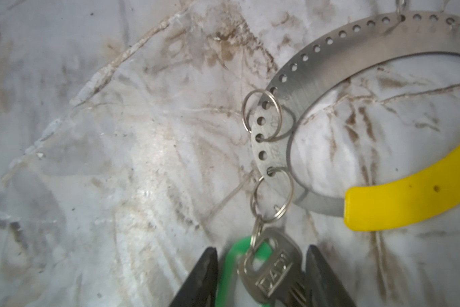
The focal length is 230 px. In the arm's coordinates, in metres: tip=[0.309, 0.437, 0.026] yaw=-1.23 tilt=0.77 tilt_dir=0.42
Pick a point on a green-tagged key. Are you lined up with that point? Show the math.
Green-tagged key: at (271, 273)
Spot straight below the gripper: (258, 255)
Gap right in the picture: about 0.005 m
Gap up in the picture: about -0.006 m
Picture right, in the arm's axes = (cos(yaw), sin(yaw)) = (cos(-1.23), sin(-1.23)) = (0.334, -0.942)
Picture up, in the arm's axes = (-sin(yaw), cos(yaw)) = (0.942, 0.334)
Move = gap right * picture right + gap up * picture up = 0.005 * (0.334, -0.942) + (-0.006) * (0.942, 0.334) = (-0.004, -0.007) m
Goal = tip + move = (0.309, 0.437) + (-0.004, -0.007) = (0.305, 0.430) m
Distance to move = sqrt((-0.004)^2 + (-0.007)^2) = 0.008 m
Lined up (within 0.02 m)? 0.008 < 0.02, so yes
